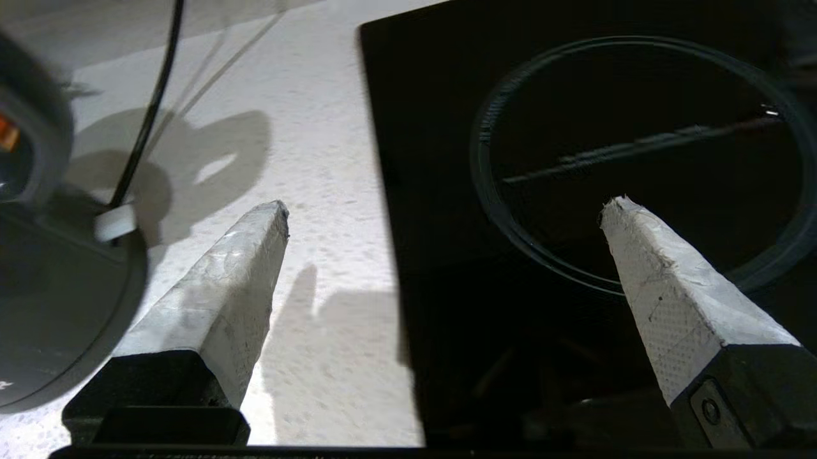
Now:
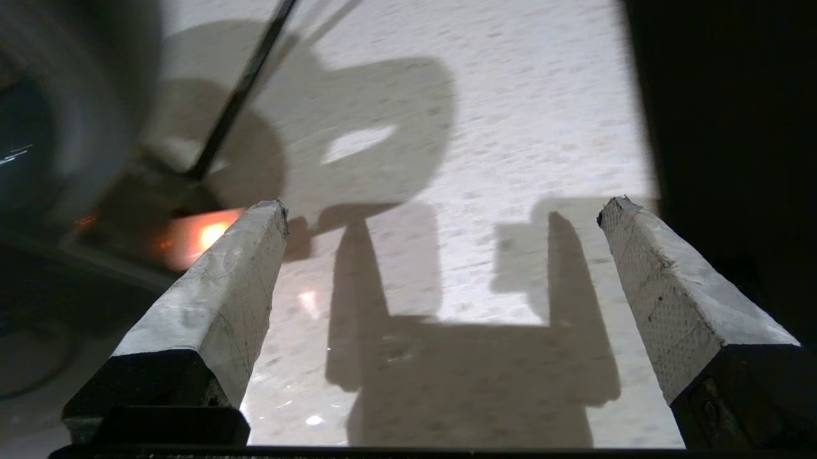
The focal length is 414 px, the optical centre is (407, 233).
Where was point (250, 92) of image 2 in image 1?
[145, 152]
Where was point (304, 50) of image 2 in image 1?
[178, 120]
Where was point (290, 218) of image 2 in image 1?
[176, 220]
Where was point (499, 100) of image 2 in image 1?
[296, 128]
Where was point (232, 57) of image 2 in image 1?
[131, 133]
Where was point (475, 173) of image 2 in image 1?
[284, 172]
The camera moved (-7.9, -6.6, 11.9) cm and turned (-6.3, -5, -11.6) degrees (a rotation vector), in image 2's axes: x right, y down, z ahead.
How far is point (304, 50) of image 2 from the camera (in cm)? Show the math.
Match in image 1: (178, 120)
Lens distortion: small
Without the rotation = (178, 120) rotated by (6.3, 5, 11.6) degrees = (246, 35)
Parallax in x = 246 - 304 = -58 px
Pixels from centre = 246 - 407 = -161 px
Depth = (focal length × move right - pixels from centre × move ahead) / parallax = (414 × (-7.9) - (-161) × 11.9) / (-58) = (-3270.6 - (-1915.9)) / (-58) = -1354.7 / (-58) = 23.4 cm
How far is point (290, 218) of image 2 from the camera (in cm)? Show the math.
Match in image 1: (176, 220)
Lens distortion: small
Without the rotation = (176, 220) rotated by (6.3, 5, 11.6) degrees = (230, 134)
Parallax in y = 134 - 218 = -84 px
Pixels from centre = 134 - 233 = -99 px
Depth = (focal length × move down - pixels from centre × move ahead) / parallax = (414 × (-6.6) - (-99) × 11.9) / (-84) = (-2732.4 - (-1178.1)) / (-84) = -1554.3 / (-84) = 18.5 cm
